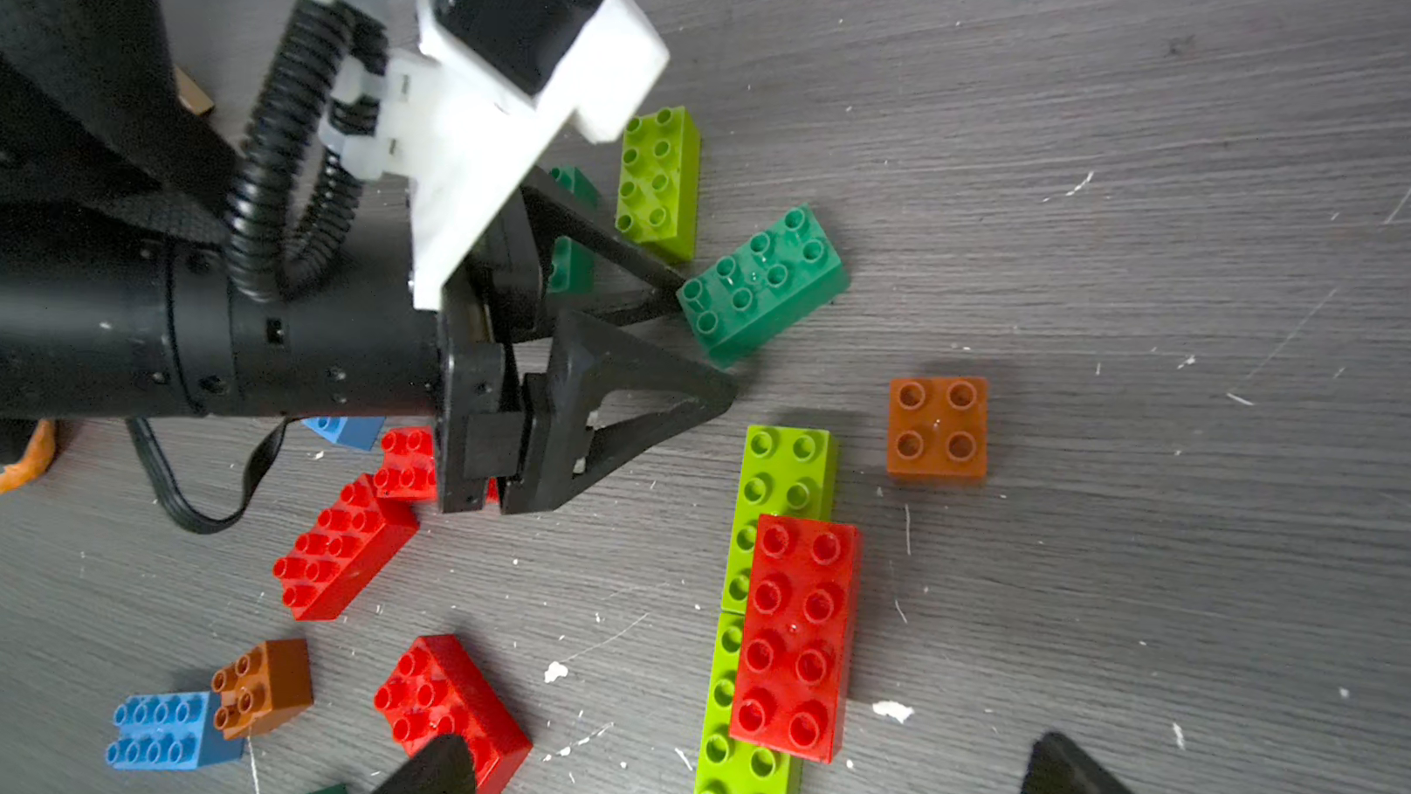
- How long is the green brick @ (781, 273)?
- 0.062m
- Tell me how wide the orange square brick @ (938, 408) is.
- 0.031m
- How wide is the green brick @ (781, 273) from the gripper's point of view?
- 0.035m
- check: width of the adjoining red oblong brick @ (803, 576) < 0.07m?
- yes
- How do the adjoining red oblong brick @ (803, 576) and the green brick @ (781, 273) compare, which is closer to the camera?
- the adjoining red oblong brick
- How far do you reckon the green brick @ (781, 273) is from the orange square brick @ (938, 408)?
- 0.078m
- Checking: how far is the orange square brick @ (938, 408) from my camera right now?
- 0.198m
